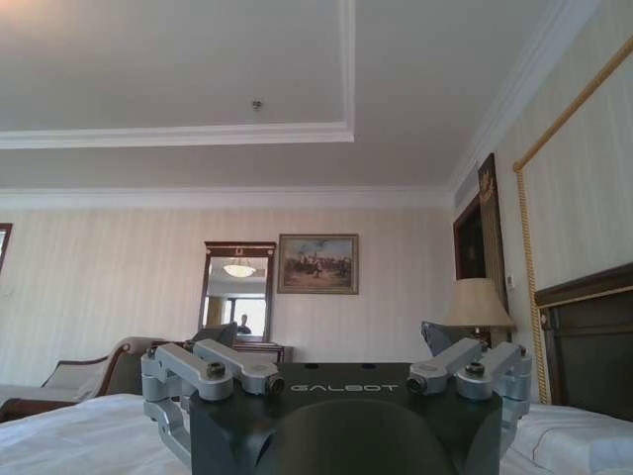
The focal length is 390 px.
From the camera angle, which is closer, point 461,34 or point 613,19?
point 613,19

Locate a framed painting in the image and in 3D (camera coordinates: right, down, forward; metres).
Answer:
(316, 263), at (0.048, 0.234, 3.817)

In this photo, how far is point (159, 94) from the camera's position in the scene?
108.83 inches

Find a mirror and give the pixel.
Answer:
[238, 298]

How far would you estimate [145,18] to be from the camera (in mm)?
2127

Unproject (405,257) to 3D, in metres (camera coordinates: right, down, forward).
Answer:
(0.899, 0.173, 3.756)

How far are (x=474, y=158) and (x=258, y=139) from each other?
1.752 m

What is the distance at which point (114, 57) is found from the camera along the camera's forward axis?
2.425m

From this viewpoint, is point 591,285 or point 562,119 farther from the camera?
point 562,119

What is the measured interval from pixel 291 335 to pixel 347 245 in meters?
1.024

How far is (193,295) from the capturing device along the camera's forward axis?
12.688 feet

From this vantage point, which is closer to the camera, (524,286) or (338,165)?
(524,286)

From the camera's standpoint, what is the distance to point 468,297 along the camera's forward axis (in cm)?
230.8

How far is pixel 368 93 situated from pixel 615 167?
1.487 meters

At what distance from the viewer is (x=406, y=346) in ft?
11.596

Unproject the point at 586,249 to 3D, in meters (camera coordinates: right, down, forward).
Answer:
(1.148, 0.042, 1.611)

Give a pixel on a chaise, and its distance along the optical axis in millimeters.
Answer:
[69,378], 3634 millimeters

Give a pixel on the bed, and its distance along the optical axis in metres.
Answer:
(80, 435), 1.038 metres

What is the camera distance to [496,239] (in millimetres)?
2594

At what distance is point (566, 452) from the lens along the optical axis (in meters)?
1.000

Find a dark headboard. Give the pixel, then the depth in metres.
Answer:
(588, 337), 1.522 metres

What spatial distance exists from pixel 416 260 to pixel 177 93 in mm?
2531

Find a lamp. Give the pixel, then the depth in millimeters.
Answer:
[480,306], 2247 millimeters
